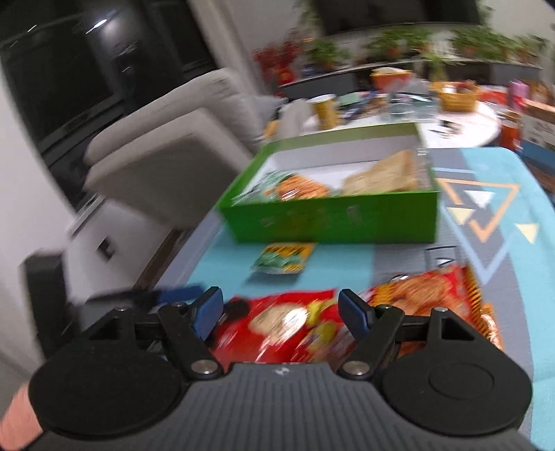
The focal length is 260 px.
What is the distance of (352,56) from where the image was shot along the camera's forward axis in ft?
6.22

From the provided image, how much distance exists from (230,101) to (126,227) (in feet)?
3.06

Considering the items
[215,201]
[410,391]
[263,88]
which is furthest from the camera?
[263,88]

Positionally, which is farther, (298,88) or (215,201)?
(298,88)

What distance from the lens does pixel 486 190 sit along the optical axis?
27.6 centimetres

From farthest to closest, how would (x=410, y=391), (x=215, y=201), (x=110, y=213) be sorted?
(x=110, y=213) → (x=215, y=201) → (x=410, y=391)

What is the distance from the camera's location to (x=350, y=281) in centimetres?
26.5

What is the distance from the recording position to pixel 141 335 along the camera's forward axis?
0.259 feet

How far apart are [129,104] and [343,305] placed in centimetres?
161.0

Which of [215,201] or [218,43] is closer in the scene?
[215,201]

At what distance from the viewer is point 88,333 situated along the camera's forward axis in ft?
0.20

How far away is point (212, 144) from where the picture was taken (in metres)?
0.52

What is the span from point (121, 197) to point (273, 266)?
0.71 m

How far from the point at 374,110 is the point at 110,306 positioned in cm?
99.6

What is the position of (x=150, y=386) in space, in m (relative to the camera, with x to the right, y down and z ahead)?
(-0.028, 0.034, 0.043)

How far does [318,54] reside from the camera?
1.87 m

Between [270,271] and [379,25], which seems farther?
[379,25]

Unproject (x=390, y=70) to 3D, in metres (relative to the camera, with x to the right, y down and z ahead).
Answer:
(0.508, -0.747, 0.952)

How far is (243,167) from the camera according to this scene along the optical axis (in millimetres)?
640

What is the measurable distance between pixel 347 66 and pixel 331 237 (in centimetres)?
226.1

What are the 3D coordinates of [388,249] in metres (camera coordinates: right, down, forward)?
(0.123, 0.021, 0.276)

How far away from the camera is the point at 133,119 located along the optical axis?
588 mm

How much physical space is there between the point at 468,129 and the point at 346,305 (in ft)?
2.59
